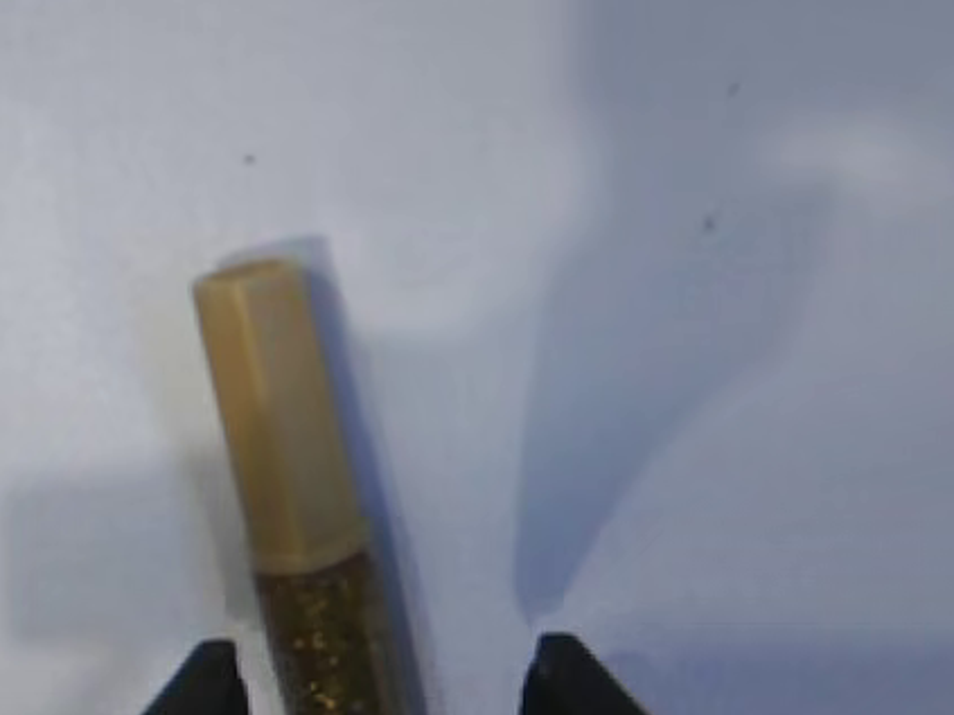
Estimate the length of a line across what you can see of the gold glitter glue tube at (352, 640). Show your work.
True size ≈ 1.5 cm
Opposite edges: (271, 660), (396, 630)
Size in pixels = √((396 - 271)² + (660 - 630)²) = 129 px
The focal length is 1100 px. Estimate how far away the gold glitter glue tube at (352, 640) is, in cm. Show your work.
Distance = focal length · true size / size in pixels = 1100 · 1.5 / 129 = 12.8 cm
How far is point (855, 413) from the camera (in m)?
0.126
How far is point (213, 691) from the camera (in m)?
0.102
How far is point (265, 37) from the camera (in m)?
0.115
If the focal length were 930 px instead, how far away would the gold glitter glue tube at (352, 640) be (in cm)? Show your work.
Distance = focal length · true size / size in pixels = 930 · 1.5 / 129 = 10.8 cm
